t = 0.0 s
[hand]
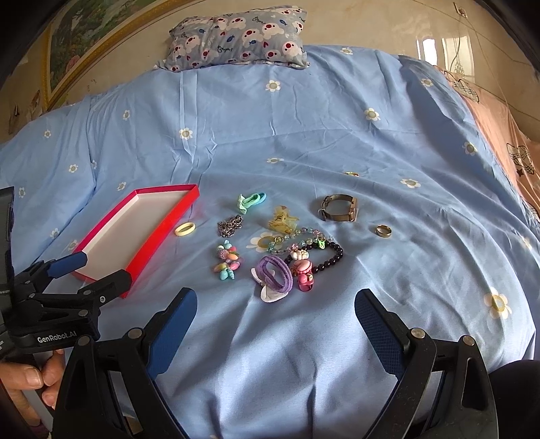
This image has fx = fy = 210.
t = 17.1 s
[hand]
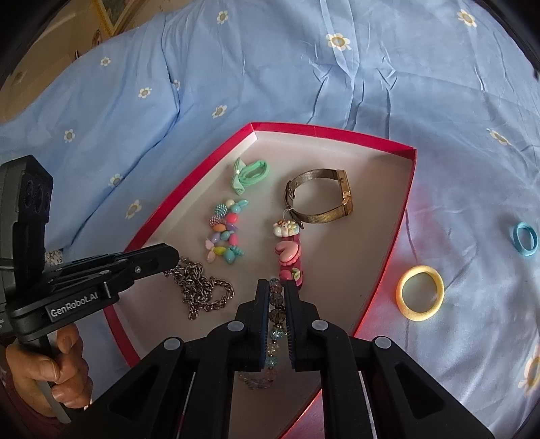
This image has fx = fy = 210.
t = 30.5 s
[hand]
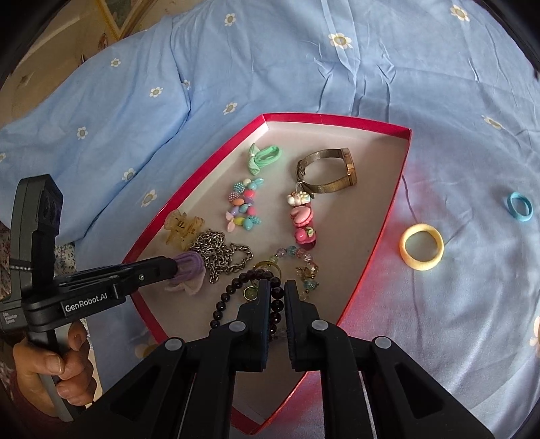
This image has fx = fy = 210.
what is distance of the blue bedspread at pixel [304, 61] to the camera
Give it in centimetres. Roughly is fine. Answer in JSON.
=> {"result_cm": 33}
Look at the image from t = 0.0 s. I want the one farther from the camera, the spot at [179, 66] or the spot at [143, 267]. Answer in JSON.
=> {"result": "spot at [179, 66]"}
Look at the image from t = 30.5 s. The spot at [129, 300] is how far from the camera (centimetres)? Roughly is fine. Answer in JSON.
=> {"result_cm": 20}
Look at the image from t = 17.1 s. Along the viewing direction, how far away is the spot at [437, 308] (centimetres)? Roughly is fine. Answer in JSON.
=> {"result_cm": 9}
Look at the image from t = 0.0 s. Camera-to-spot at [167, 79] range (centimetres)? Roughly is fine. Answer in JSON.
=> {"result_cm": 53}
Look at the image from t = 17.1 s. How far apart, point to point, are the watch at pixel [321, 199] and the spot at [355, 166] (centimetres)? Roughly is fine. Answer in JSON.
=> {"result_cm": 5}
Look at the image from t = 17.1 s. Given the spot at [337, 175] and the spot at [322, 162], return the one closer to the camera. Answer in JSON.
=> {"result": "spot at [337, 175]"}
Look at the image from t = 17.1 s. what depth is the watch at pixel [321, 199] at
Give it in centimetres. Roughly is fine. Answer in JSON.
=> {"result_cm": 18}
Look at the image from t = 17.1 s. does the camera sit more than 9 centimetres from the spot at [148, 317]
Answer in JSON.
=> {"result": true}
